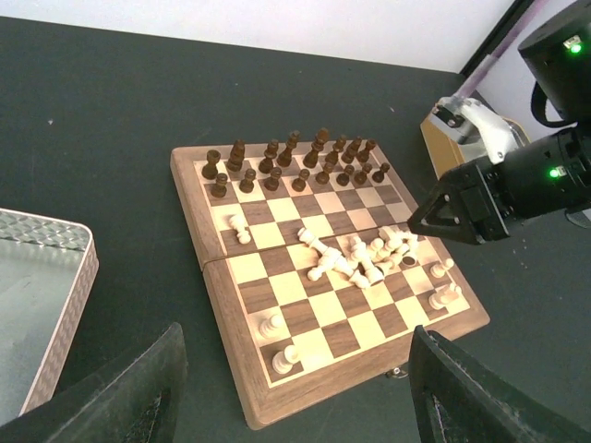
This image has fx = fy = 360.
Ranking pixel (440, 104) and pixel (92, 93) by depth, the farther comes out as pixel (92, 93).
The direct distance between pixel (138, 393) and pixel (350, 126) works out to 0.55 m.
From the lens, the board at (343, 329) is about 0.34 m away.
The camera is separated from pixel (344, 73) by 0.67 m.
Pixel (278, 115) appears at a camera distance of 0.53 m.
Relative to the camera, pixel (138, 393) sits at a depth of 0.07 m.
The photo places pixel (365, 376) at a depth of 0.32 m.
